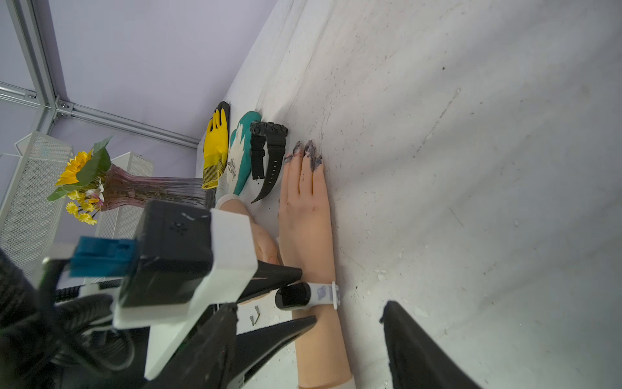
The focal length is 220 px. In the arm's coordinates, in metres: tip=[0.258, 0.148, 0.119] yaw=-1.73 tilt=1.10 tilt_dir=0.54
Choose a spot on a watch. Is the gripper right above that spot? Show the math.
Watch: at (266, 133)
Going straight down, the gripper lands at: (422, 293)
Error right in the picture ~ -0.178 m
Error up in the picture ~ 0.185 m
Picture right, in the arm's axes = (cos(yaw), sin(yaw)) = (cos(-1.73), sin(-1.73)) = (-0.159, -0.987)
Picture up, in the arm's axes = (-sin(yaw), cos(yaw)) = (0.987, -0.159)
Move = error right * picture right + error up * picture up = -0.178 * (-0.159, -0.987) + 0.185 * (0.987, -0.159) = (0.211, 0.146) m
Target = tip + move = (0.258, 0.148) + (0.211, 0.146) = (0.469, 0.294) m
Length of the move = sqrt(0.211**2 + 0.146**2) = 0.257 m
Lined up (within 0.02 m)? 0.257 >= 0.02, so no
